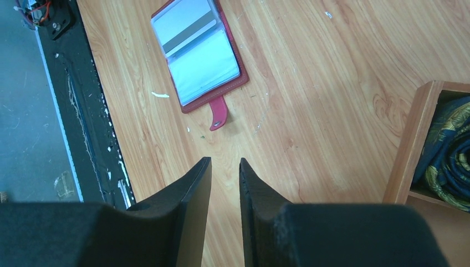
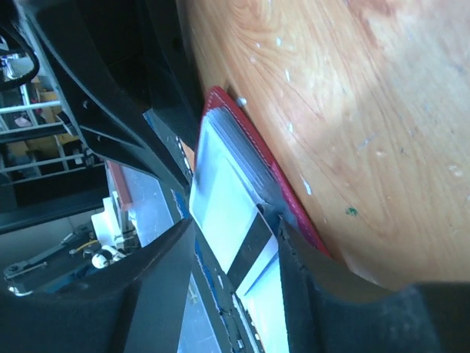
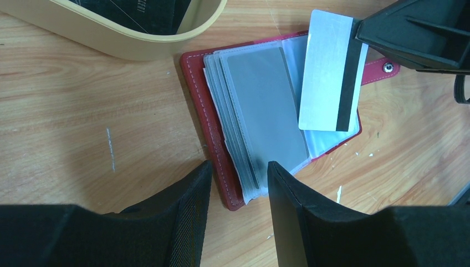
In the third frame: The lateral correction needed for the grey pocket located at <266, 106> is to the right.
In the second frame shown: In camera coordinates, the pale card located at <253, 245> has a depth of 17.2 cm.
